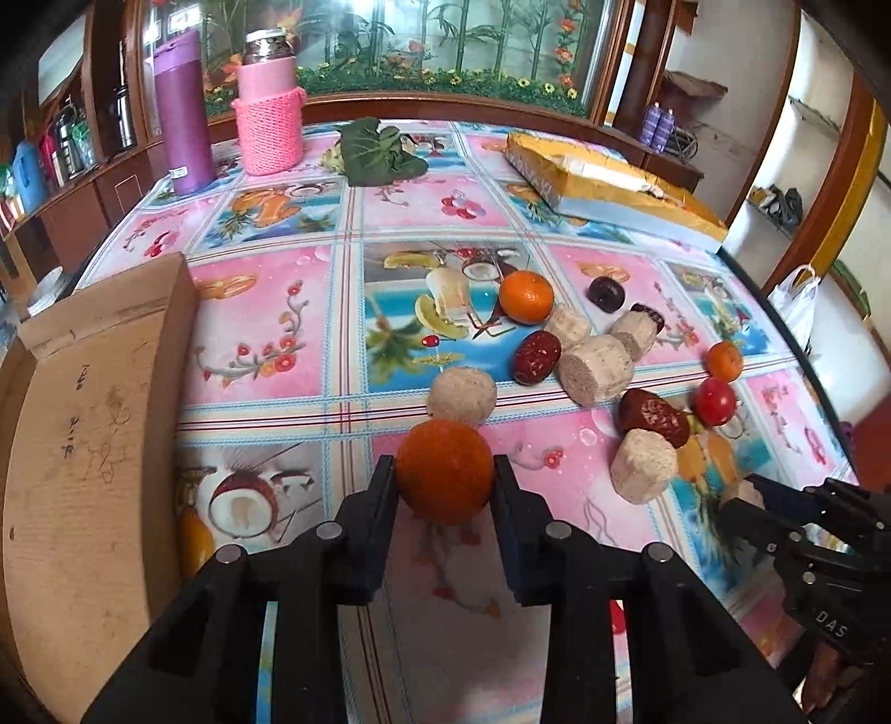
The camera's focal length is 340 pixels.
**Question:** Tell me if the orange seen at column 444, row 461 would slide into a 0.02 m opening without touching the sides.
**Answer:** No.

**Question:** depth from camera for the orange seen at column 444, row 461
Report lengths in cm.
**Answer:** 10.4 cm.

